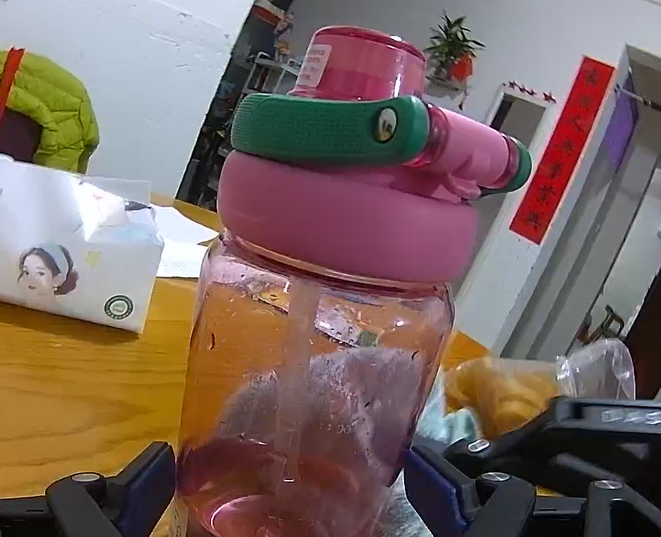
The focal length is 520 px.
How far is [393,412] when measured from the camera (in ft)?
0.374

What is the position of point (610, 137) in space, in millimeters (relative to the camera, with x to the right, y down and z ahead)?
(1699, -832, 2758)

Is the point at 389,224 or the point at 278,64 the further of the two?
the point at 278,64

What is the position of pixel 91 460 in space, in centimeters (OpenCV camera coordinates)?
(-10.3, 8.1, 19.6)

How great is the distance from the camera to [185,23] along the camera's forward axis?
1.549m

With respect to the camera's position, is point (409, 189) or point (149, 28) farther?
point (149, 28)

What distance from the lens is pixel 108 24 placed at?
1352mm

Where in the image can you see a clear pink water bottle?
[314, 398]

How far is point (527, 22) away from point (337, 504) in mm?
3141

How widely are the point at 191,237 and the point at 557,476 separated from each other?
50.3 cm

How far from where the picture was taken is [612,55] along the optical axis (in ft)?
7.703

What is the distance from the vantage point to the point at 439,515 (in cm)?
10.5

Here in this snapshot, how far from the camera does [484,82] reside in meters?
2.758

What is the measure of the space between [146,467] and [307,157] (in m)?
0.080

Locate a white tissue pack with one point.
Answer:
(36, 252)

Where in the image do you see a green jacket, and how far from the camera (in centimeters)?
[59, 98], 120.7 centimeters

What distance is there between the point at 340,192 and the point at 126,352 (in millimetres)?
242

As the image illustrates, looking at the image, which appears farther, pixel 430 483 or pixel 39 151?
pixel 39 151

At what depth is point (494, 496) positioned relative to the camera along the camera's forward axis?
0.090 m

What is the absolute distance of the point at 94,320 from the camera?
0.979ft
